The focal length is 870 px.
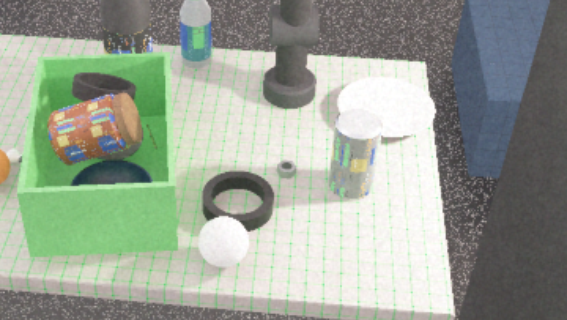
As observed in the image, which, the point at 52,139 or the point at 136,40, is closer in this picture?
the point at 52,139

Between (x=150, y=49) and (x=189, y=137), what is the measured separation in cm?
15.1

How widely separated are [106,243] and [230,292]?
18.1cm

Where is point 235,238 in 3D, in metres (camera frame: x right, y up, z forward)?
(-0.063, -0.102, 1.129)

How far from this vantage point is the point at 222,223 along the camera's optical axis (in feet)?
3.727

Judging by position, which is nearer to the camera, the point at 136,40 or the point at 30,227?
the point at 30,227

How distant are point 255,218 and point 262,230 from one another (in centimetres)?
2.5

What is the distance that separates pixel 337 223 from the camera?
124.2cm

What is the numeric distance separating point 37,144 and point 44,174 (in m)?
0.077

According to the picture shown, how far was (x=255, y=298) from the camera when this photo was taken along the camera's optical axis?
1.133 meters

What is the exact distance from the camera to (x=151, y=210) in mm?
1130

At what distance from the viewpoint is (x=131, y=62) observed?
1.322 meters

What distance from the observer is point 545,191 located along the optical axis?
141.9 cm

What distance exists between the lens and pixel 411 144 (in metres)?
1.380

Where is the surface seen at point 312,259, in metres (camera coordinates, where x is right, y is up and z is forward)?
(0.038, -0.134, 1.188)

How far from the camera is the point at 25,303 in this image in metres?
1.983
